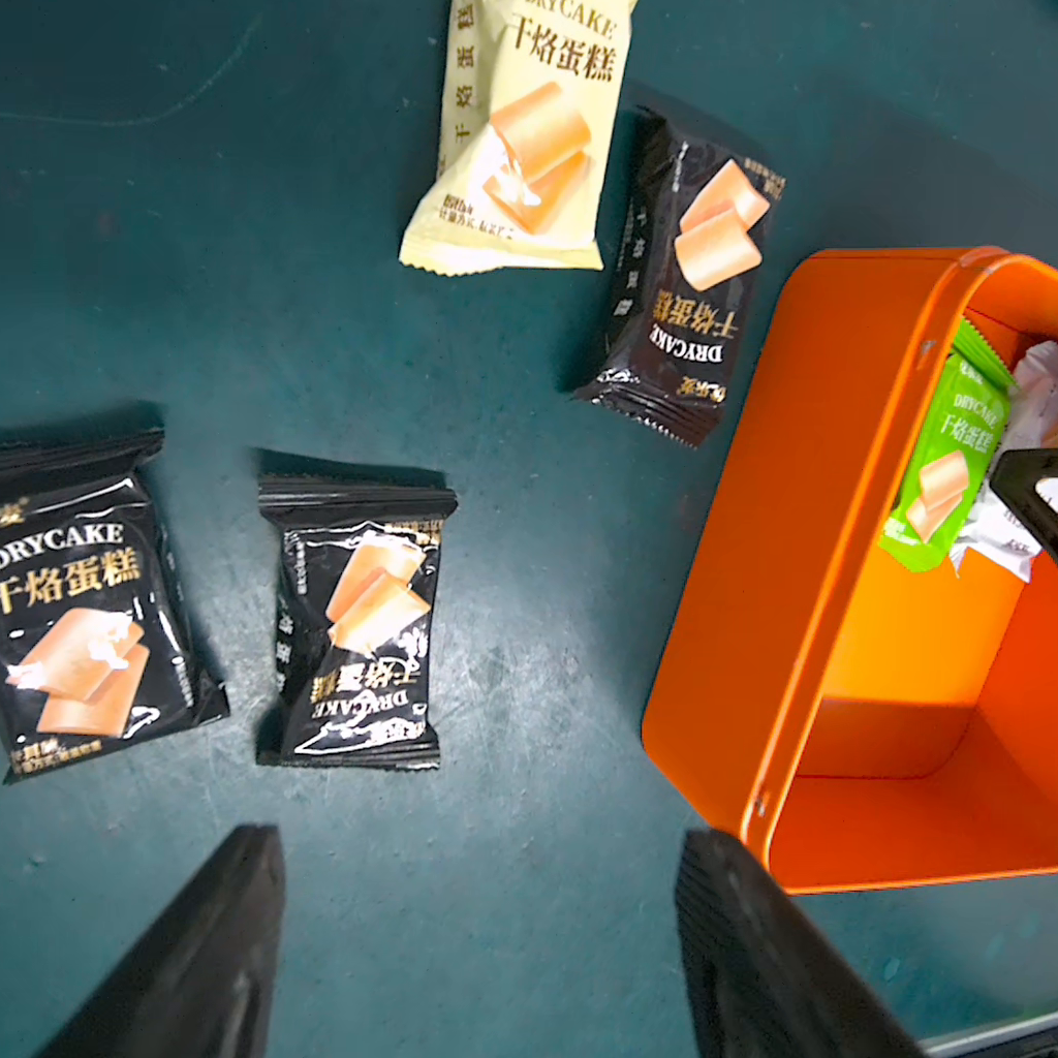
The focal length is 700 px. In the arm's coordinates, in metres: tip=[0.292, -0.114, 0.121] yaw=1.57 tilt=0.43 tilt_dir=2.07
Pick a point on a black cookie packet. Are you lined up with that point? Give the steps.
Black cookie packet: pixel (361, 530)
Going straight down, the gripper lands at: (351, 595)
Offset right in the picture: about 0.003 m
Offset up in the picture: about 0.016 m
Picture right, in the arm's axes = (cos(yaw), sin(yaw)) = (cos(1.57), sin(1.57)) = (0.001, 1.000)
Picture up, in the arm's axes = (-sin(yaw), cos(yaw)) = (-1.000, 0.001)
Move = offset right * picture right + offset up * picture up = 0.003 * (0.001, 1.000) + 0.016 * (-1.000, 0.001) = (-0.016, 0.003) m
Target = tip + move = (0.292, -0.114) + (-0.016, 0.003) = (0.276, -0.111) m
Length of the move = sqrt((-0.016)^2 + 0.003^2) = 0.016 m
Lined up (within 0.02 m)? 0.016 < 0.02, so yes
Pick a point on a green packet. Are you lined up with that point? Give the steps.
Green packet: pixel (973, 387)
Going straight down, the gripper lands at: (351, 595)
Offset right in the picture: about 0.222 m
Offset up in the picture: about 0.038 m
Picture right, in the arm's axes = (cos(yaw), sin(yaw)) = (cos(1.57), sin(1.57)) = (0.001, 1.000)
Picture up, in the arm's axes = (-sin(yaw), cos(yaw)) = (-1.000, 0.001)
Move = offset right * picture right + offset up * picture up = 0.222 * (0.001, 1.000) + 0.038 * (-1.000, 0.001) = (-0.038, 0.222) m
Target = tip + move = (0.292, -0.114) + (-0.038, 0.222) = (0.254, 0.108) m
Length of the move = sqrt((-0.038)^2 + 0.222^2) = 0.225 m
Lined up (within 0.02 m)? 0.225 >= 0.02, so no
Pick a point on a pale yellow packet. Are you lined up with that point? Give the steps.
Pale yellow packet: pixel (539, 22)
Going straight down, the gripper lands at: (351, 595)
Offset right in the picture: about 0.049 m
Offset up in the picture: about 0.127 m
Picture right, in the arm's axes = (cos(yaw), sin(yaw)) = (cos(1.57), sin(1.57)) = (0.001, 1.000)
Picture up, in the arm's axes = (-sin(yaw), cos(yaw)) = (-1.000, 0.001)
Move = offset right * picture right + offset up * picture up = 0.049 * (0.001, 1.000) + 0.127 * (-1.000, 0.001) = (-0.127, 0.049) m
Target = tip + move = (0.292, -0.114) + (-0.127, 0.049) = (0.165, -0.065) m
Length of the move = sqrt((-0.127)^2 + 0.049^2) = 0.136 m
Lined up (within 0.02 m)? 0.136 >= 0.02, so no
